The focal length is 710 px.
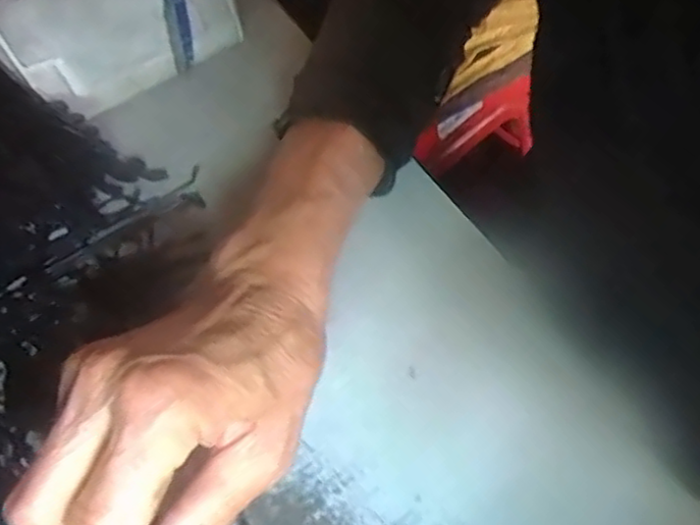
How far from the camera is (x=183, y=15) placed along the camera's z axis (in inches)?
15.68

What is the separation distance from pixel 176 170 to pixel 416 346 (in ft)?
0.54

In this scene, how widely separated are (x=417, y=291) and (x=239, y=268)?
0.09m

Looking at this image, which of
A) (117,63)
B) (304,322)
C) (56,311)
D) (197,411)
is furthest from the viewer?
(117,63)

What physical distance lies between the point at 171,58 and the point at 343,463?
0.25 metres

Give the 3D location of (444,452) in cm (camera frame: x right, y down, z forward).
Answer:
(3.9, 7.7, 29.3)

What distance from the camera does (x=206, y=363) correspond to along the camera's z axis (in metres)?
0.24

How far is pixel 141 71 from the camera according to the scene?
0.40 meters

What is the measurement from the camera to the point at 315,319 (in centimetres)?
27.3

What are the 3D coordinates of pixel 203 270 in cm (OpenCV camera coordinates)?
(-6.9, 0.3, 35.0)

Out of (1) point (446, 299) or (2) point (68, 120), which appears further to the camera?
(2) point (68, 120)

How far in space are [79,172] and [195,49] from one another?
4.16 inches

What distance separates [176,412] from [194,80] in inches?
9.95

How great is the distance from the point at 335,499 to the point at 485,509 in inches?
2.32

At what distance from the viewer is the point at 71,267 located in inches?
14.10

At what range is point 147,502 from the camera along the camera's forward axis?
0.22 metres

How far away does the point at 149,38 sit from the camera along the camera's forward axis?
0.39m

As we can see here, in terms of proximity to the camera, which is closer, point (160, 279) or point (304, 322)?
point (304, 322)

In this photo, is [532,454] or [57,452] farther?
[532,454]

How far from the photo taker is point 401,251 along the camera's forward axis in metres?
0.34

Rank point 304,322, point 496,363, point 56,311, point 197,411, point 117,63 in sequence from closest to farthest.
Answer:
point 197,411, point 304,322, point 496,363, point 56,311, point 117,63

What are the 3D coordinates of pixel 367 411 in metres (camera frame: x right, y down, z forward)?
(0.008, 0.062, 0.304)

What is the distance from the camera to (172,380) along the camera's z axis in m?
0.23
